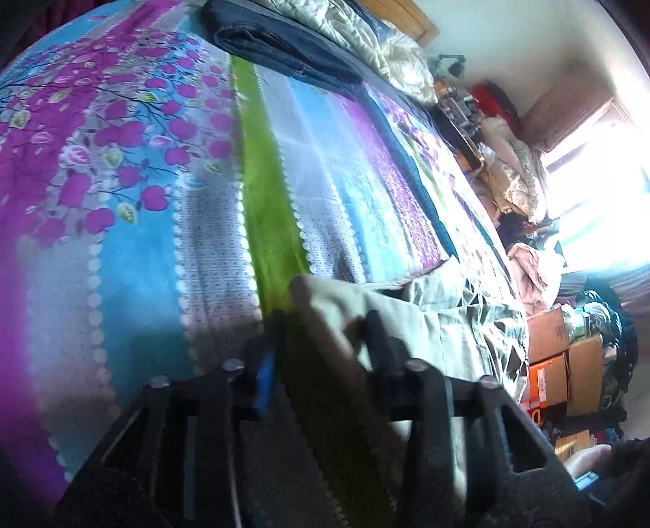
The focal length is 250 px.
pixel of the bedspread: (163, 244)
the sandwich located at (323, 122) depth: not visible
